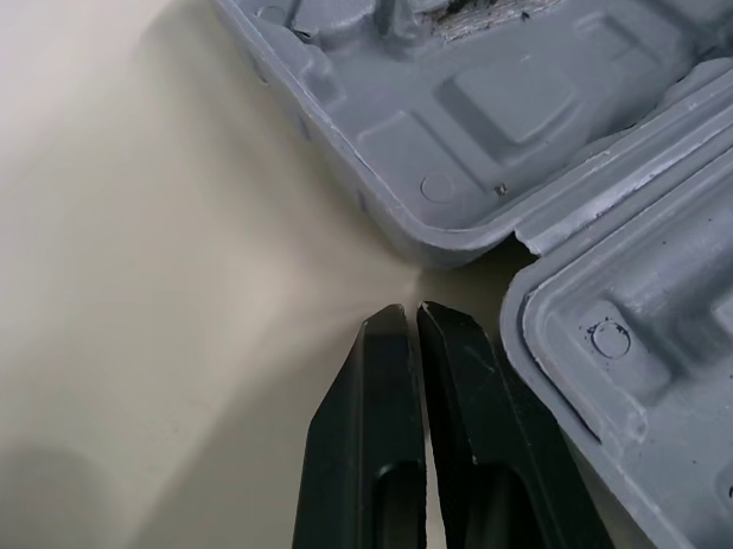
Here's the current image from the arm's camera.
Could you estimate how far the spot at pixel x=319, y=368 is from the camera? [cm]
It's 9.8 cm away.

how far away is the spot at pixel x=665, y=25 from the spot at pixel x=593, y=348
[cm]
About 9.9 cm, straight-line.

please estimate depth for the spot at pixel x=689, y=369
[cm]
The depth is 8.5 cm.

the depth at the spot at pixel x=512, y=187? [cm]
Estimated at 10.6 cm.

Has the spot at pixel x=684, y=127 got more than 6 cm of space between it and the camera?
Yes.

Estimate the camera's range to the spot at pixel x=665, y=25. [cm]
The depth is 12.6 cm.

